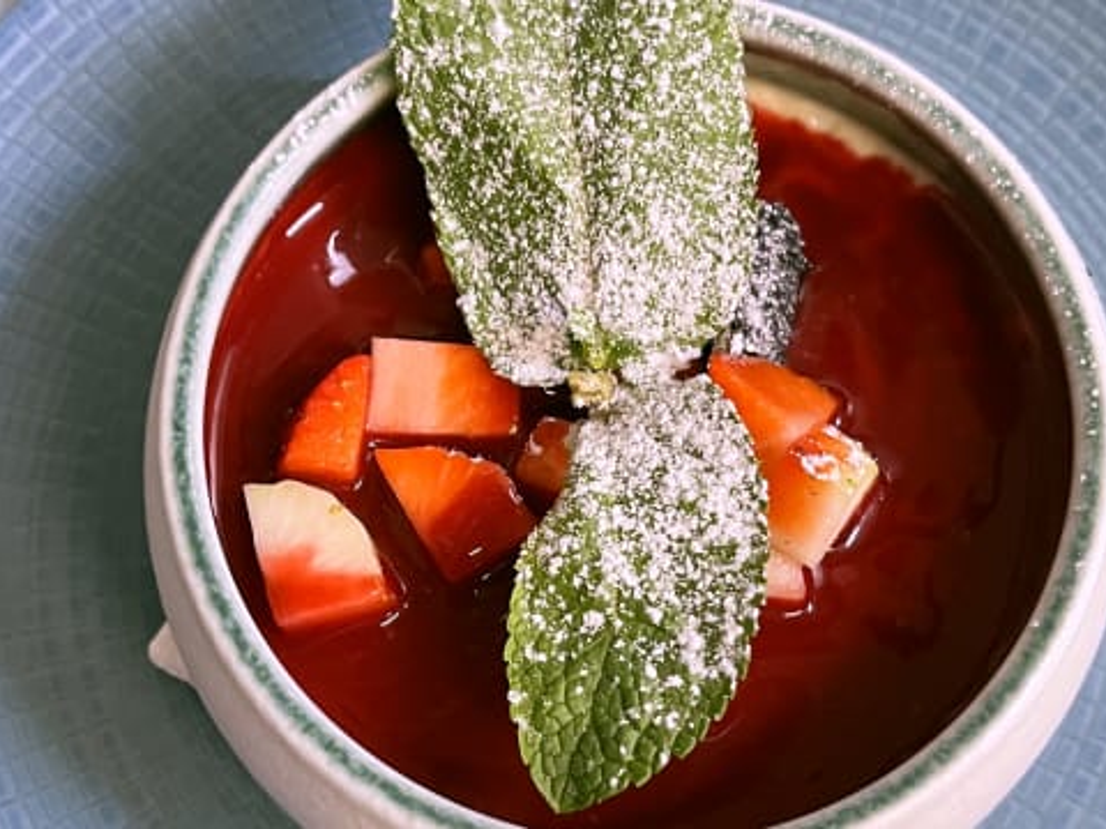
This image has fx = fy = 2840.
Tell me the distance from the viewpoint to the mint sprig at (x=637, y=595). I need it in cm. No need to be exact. Roughly 29 centimetres from the viewpoint.
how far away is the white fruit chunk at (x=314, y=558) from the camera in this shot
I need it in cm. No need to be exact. I'd say 30 centimetres.
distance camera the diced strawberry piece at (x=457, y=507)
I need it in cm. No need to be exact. 31 centimetres from the camera.
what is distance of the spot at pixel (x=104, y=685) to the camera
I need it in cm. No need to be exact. About 33 centimetres from the camera.
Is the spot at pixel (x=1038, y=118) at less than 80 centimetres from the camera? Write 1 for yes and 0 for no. 1
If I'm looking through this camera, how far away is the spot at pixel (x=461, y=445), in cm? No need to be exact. Maybe 31 centimetres.
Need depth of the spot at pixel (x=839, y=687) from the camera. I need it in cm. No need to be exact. Somewhere near 30 centimetres.
